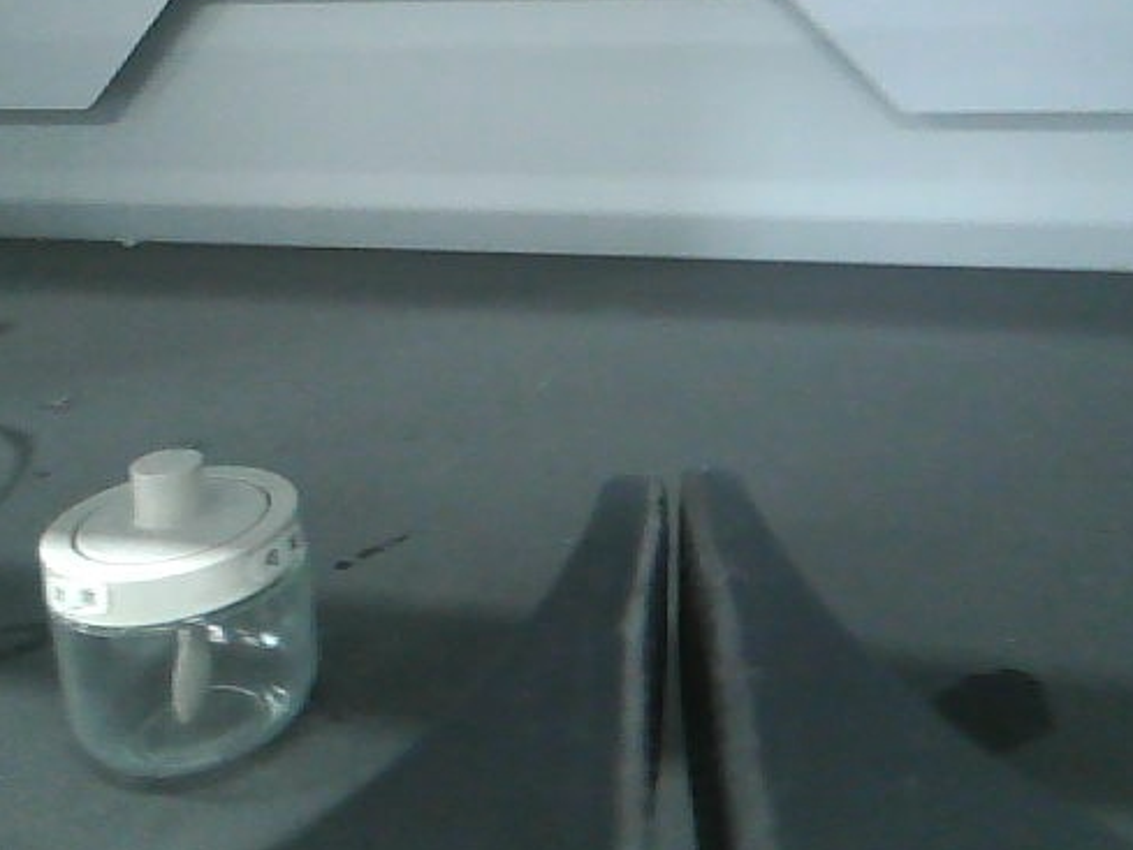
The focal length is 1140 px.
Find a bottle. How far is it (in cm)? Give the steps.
Pixel: (177, 573)
Opposite edges: (154, 455), (211, 767)
Size in pixels = sqrt((211 - 154)**2 + (767 - 455)**2) = 317 px
Actual size ~ 10.5 cm
Distance from the camera = focal length * actual size / size in pixels = 1140 * 10.5 / 317 = 37.8 cm
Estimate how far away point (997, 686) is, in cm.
42.2
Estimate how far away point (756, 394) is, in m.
0.687
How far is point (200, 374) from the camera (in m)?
0.759
